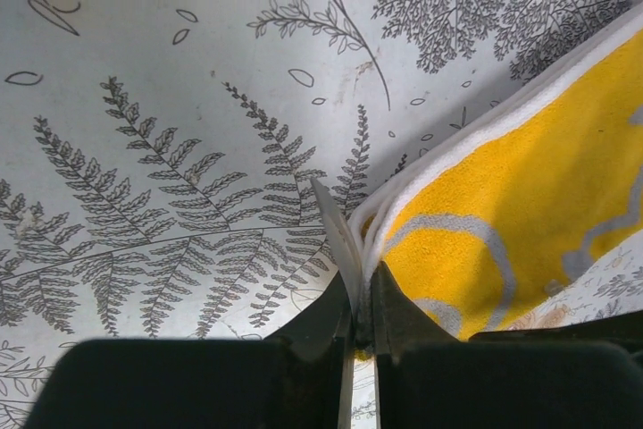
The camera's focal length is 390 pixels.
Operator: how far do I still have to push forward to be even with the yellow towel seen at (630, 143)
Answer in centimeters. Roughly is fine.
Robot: 6
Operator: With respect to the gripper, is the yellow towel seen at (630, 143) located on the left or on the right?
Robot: right
